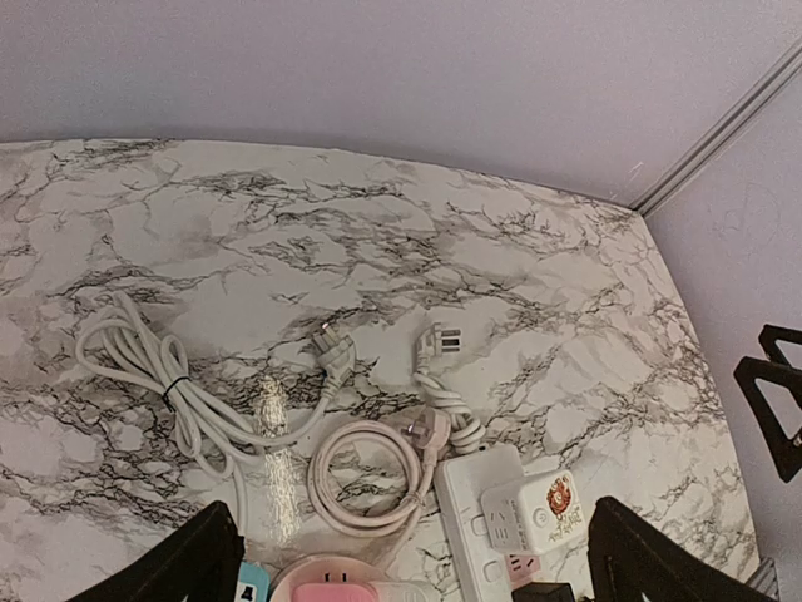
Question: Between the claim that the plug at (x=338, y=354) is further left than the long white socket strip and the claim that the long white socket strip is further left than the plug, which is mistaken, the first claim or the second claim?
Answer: The second claim.

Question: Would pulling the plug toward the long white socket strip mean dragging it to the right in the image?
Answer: Yes.

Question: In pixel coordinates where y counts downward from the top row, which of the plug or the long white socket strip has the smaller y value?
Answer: The plug.

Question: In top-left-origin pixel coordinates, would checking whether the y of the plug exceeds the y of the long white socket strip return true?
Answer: No.

